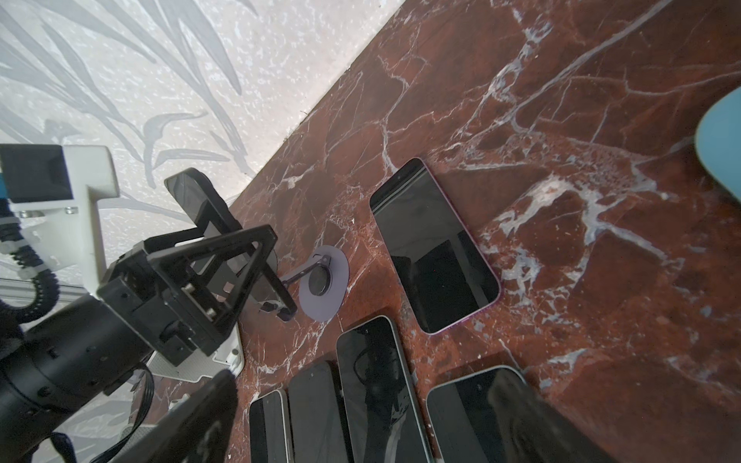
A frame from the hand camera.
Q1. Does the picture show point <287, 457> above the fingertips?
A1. nope

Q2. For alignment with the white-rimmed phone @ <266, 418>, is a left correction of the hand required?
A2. yep

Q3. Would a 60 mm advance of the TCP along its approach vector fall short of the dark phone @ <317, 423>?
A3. yep

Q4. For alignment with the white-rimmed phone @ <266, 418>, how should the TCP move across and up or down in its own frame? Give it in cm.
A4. 11.4 cm left, 22.9 cm down

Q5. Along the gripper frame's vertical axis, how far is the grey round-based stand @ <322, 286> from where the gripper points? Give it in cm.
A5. 10.1 cm down

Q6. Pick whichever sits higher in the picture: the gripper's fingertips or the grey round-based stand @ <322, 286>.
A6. the grey round-based stand @ <322, 286>

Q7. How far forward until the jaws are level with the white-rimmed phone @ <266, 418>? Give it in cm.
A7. 11.9 cm

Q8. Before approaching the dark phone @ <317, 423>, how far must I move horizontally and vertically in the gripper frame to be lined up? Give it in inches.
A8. 1.8 in left, 7.2 in down

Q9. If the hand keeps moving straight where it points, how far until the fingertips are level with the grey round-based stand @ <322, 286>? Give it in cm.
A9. 18.5 cm

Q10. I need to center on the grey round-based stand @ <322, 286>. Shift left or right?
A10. left

